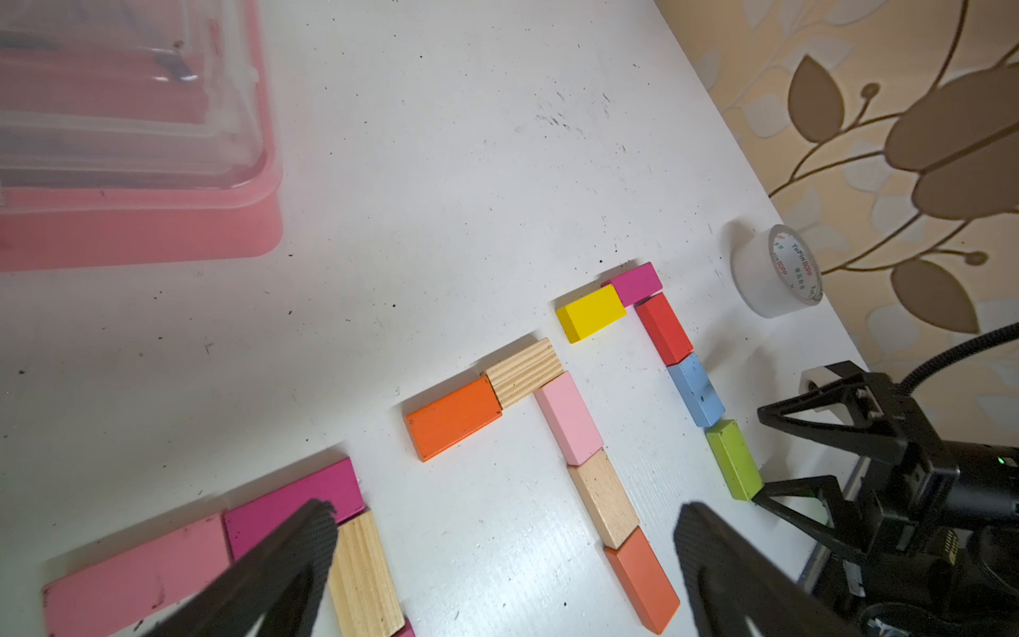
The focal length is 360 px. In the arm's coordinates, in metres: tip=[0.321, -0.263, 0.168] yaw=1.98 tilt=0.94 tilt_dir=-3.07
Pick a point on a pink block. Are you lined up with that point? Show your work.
Pink block: at (560, 401)
Going straight down, the gripper lands at: (408, 496)
Gap right in the picture ≈ 0.103 m
Gap up in the picture ≈ 0.058 m
Picture right, in the arm's axes = (cos(yaw), sin(yaw)) = (cos(1.98), sin(1.98)) = (-0.398, 0.917)
Picture up, in the arm's axes = (-sin(yaw), cos(yaw)) = (-0.917, -0.398)
Move = gap right × picture right + gap up × picture up = 0.103 × (-0.398, 0.917) + 0.058 × (-0.917, -0.398) = (-0.094, 0.071) m
Goal = tip + move = (0.321, -0.263) + (-0.094, 0.071) = (0.227, -0.192) m
Length of the move = √((-0.094)² + 0.071²) = 0.118 m
Lined up (within 0.02 m)? 0.118 ≥ 0.02, so no
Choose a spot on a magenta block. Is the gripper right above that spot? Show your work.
Magenta block: at (252, 521)
Going straight down, the gripper lands at: (408, 496)
Gap right in the picture ≈ -0.078 m
Gap up in the picture ≈ -0.009 m
Picture right, in the arm's axes = (cos(yaw), sin(yaw)) = (cos(1.98), sin(1.98)) = (-0.398, 0.917)
Picture up, in the arm's axes = (-sin(yaw), cos(yaw)) = (-0.917, -0.398)
Move = gap right × picture right + gap up × picture up = -0.078 × (-0.398, 0.917) + (-0.009) × (-0.917, -0.398) = (0.039, -0.068) m
Goal = tip + move = (0.321, -0.263) + (0.039, -0.068) = (0.360, -0.331) m
Length of the move = √(0.039² + (-0.068)²) = 0.078 m
Lined up (within 0.02 m)? 0.078 ≥ 0.02, so no
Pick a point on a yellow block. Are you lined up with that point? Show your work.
Yellow block: at (592, 312)
Going straight down, the gripper lands at: (408, 496)
Gap right in the picture ≈ 0.138 m
Gap up in the picture ≈ 0.131 m
Picture right, in the arm's axes = (cos(yaw), sin(yaw)) = (cos(1.98), sin(1.98)) = (-0.398, 0.917)
Picture up, in the arm's axes = (-sin(yaw), cos(yaw)) = (-0.917, -0.398)
Move = gap right × picture right + gap up × picture up = 0.138 × (-0.398, 0.917) + 0.131 × (-0.917, -0.398) = (-0.175, 0.074) m
Goal = tip + move = (0.321, -0.263) + (-0.175, 0.074) = (0.146, -0.189) m
Length of the move = √((-0.175)² + 0.074²) = 0.190 m
Lined up (within 0.02 m)? 0.190 ≥ 0.02, so no
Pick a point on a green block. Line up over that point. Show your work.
Green block: at (734, 458)
Going straight down, the gripper lands at: (408, 496)
Gap right in the picture ≈ 0.289 m
Gap up in the picture ≈ 0.023 m
Picture right, in the arm's axes = (cos(yaw), sin(yaw)) = (cos(1.98), sin(1.98)) = (-0.398, 0.917)
Picture up, in the arm's axes = (-sin(yaw), cos(yaw)) = (-0.917, -0.398)
Move = gap right × picture right + gap up × picture up = 0.289 × (-0.398, 0.917) + 0.023 × (-0.917, -0.398) = (-0.136, 0.256) m
Goal = tip + move = (0.321, -0.263) + (-0.136, 0.256) = (0.185, -0.007) m
Length of the move = √((-0.136)² + 0.256²) = 0.290 m
Lined up to begin with (within 0.02 m)? 0.290 ≥ 0.02, so no
